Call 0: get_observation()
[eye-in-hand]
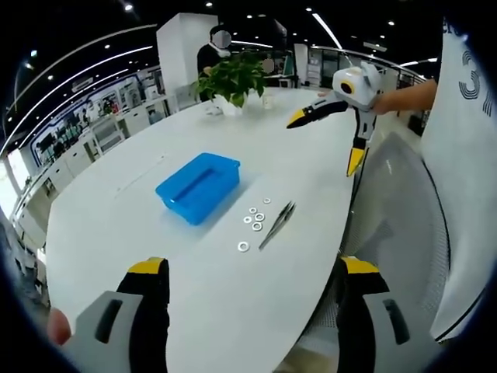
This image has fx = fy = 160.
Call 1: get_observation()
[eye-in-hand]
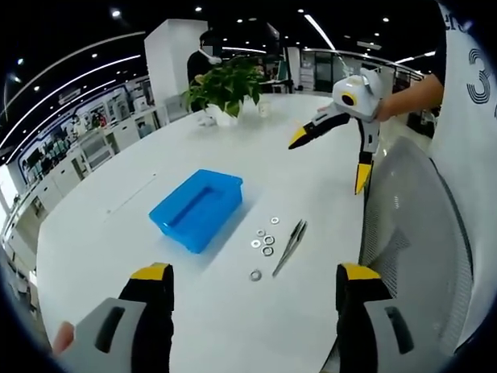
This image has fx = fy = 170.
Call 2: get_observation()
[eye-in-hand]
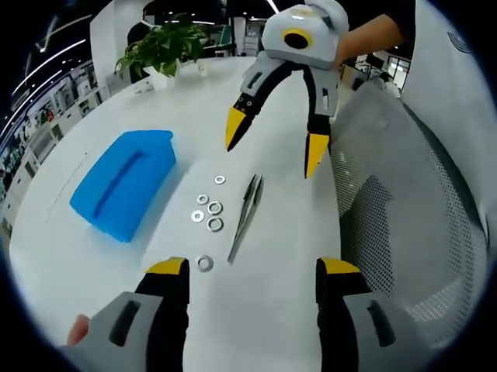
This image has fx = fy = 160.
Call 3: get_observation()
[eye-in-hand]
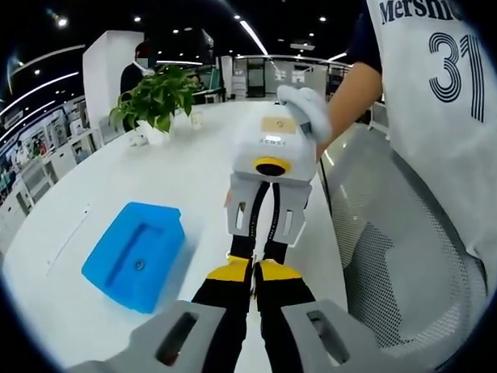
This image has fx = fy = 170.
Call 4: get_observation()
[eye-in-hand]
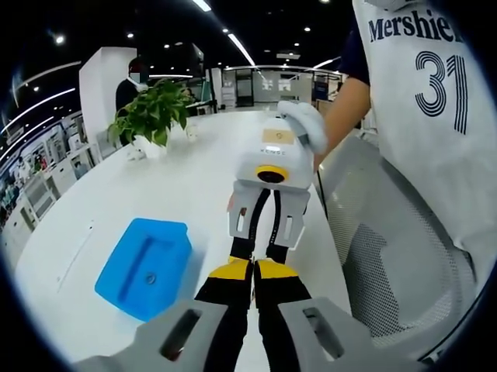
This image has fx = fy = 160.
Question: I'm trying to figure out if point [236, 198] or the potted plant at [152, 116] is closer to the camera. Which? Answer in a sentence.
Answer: Looking at point [236, 198] and the potted plant at [152, 116], the camera sits closer to point [236, 198].

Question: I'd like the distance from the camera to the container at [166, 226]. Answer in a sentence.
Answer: As far as I can tell, the container at [166, 226] is 0.247 m from the camera.

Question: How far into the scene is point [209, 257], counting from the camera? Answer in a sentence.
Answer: From where the picture was taken, point [209, 257] is about 0.247 m away.

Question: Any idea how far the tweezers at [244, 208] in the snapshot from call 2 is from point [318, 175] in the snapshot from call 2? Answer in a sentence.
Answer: The vector from the tweezers at [244, 208] in the snapshot from call 2 to point [318, 175] in the snapshot from call 2 has a length of 0.126 m.

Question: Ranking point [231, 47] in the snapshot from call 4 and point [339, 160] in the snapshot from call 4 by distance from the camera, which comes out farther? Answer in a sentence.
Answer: Between point [231, 47] in the snapshot from call 4 and point [339, 160] in the snapshot from call 4, the greater distance from the camera belongs to point [231, 47] in the snapshot from call 4.

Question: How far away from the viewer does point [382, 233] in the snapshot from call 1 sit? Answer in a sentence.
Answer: Point [382, 233] in the snapshot from call 1 appears at a camera distance of 0.241 m.

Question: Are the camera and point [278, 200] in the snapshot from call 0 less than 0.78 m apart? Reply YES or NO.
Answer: YES

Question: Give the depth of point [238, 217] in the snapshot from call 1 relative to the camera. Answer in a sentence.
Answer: As far as I can tell, point [238, 217] in the snapshot from call 1 is 0.330 m from the camera.

